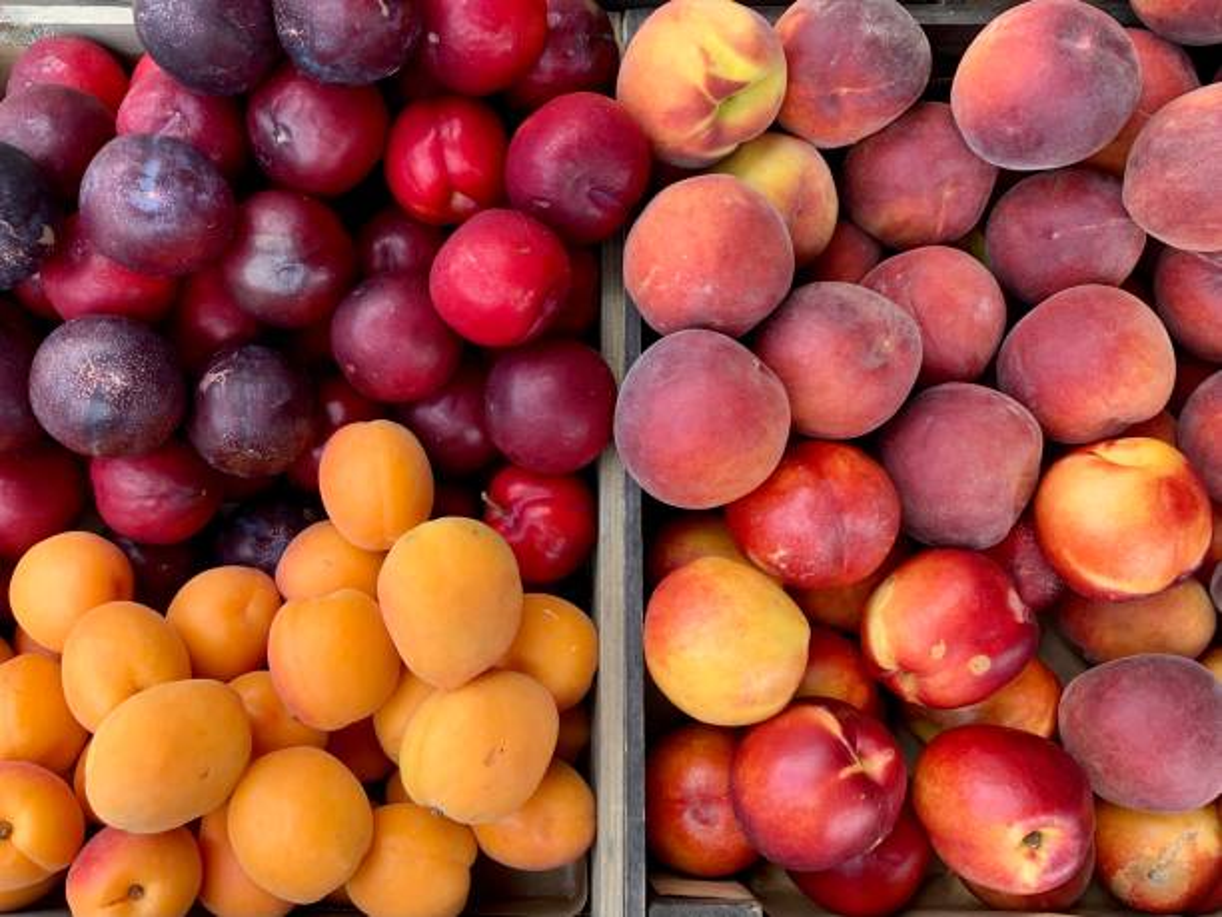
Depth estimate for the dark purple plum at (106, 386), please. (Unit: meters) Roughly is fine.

0.55

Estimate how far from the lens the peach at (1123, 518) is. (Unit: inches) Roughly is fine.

22

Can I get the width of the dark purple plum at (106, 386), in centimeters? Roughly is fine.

6

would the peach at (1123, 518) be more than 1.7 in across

Yes.

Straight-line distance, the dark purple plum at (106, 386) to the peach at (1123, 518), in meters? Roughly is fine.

0.37

